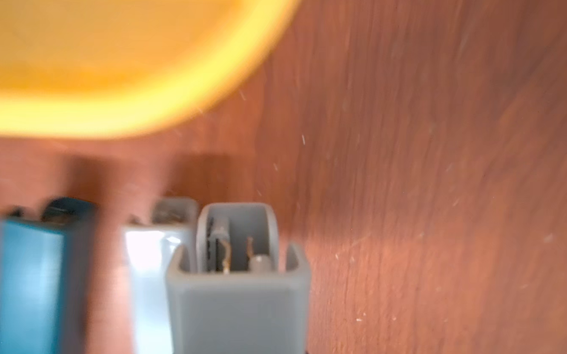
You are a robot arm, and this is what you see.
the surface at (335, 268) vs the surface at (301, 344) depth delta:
98 millimeters
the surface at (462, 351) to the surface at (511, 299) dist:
39 millimeters
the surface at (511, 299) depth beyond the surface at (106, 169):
50 millimeters
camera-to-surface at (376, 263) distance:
163 millimeters
